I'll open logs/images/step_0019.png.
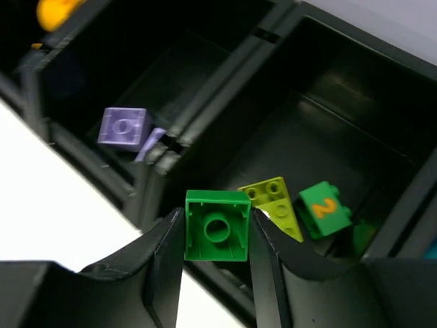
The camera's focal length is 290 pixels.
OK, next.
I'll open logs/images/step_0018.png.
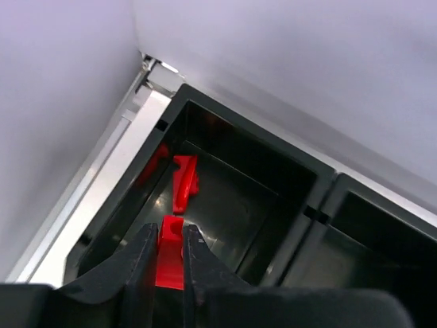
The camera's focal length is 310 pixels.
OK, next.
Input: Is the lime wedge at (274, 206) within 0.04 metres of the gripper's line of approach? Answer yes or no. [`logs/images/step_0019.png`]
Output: no
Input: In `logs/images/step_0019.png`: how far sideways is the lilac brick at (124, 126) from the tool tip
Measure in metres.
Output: 0.074 metres to the left
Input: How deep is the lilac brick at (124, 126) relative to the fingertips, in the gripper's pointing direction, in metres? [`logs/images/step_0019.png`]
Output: 0.097 metres
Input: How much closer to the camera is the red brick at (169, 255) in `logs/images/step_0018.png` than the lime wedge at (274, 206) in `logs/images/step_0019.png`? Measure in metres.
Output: 0.054 metres
